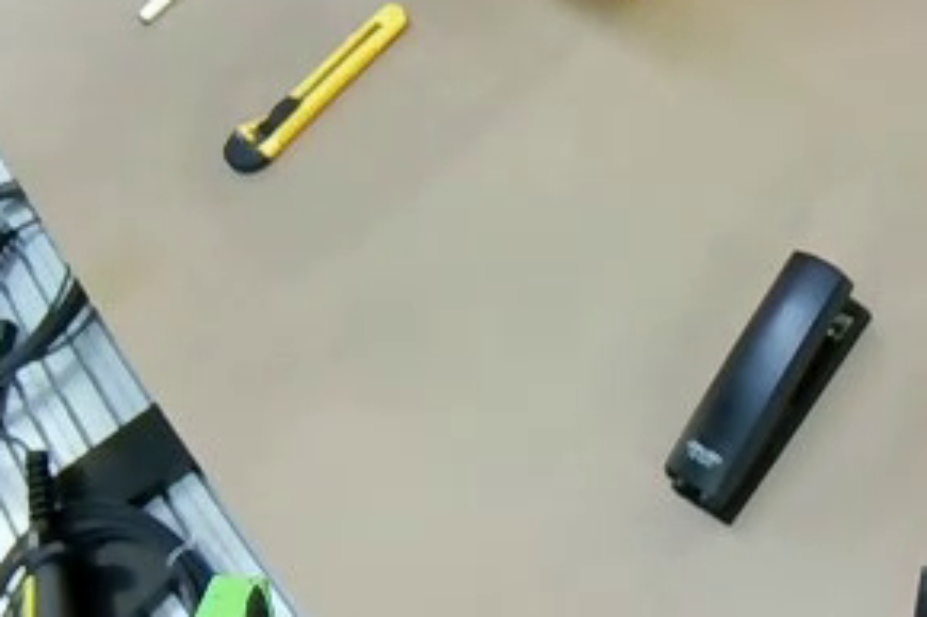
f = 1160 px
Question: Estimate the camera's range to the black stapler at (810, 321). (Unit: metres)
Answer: 0.482 metres

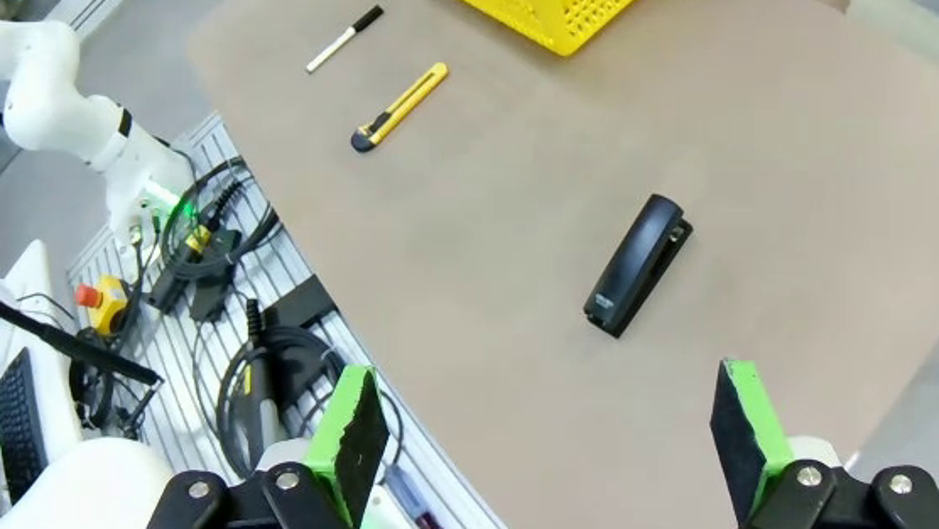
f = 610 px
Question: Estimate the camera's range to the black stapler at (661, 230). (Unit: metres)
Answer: 0.482 metres

